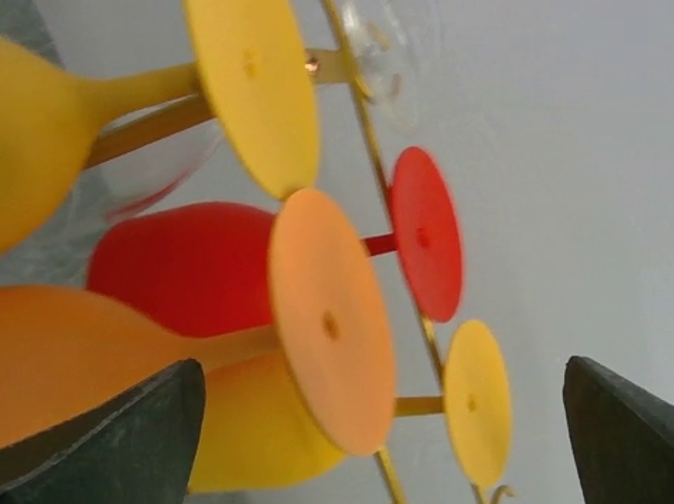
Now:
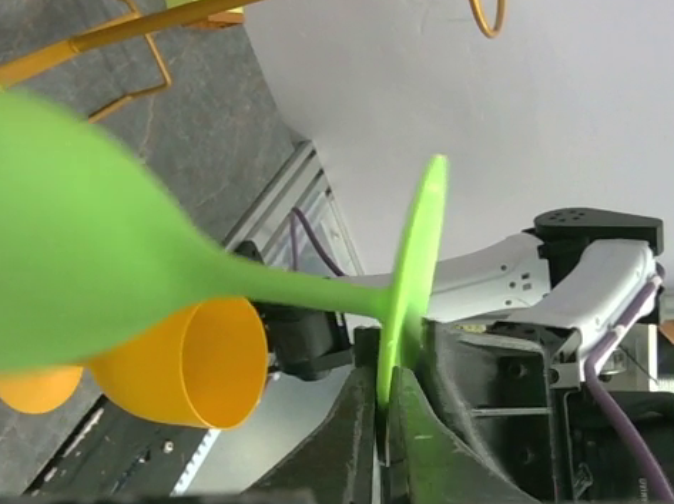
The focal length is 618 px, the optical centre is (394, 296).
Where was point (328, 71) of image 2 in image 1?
[321, 498]
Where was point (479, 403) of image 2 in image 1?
out of view
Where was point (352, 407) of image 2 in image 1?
on the gripper
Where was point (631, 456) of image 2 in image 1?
moved
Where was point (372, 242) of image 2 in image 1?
out of view
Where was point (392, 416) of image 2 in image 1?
on the gripper
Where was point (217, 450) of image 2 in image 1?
out of view
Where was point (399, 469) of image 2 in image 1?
on the gripper
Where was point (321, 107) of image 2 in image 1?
out of view
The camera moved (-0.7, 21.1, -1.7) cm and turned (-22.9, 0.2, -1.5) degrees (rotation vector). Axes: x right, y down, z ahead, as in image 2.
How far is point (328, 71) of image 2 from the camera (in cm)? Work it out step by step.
Same point in image 1: (321, 498)
Lens distortion: small
With the camera's turn undone = (321, 498) rotated by (22.9, -0.2, 1.5) degrees = (320, 242)
Parallax in y = 242 - 71 = 171 px
Pixels from centre = 242 - 296 = -54 px
Depth = (focal length · move down - pixels from centre · move ahead) / parallax = (618 · 21.1 - (-54) · (-1.7)) / 171 = (13039.8 - 91.8) / 171 = 12948 / 171 = 75.7 cm
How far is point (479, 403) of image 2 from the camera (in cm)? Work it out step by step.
Same point in image 1: out of view, so can't triangulate
Estimated depth ≈ 20.9 cm
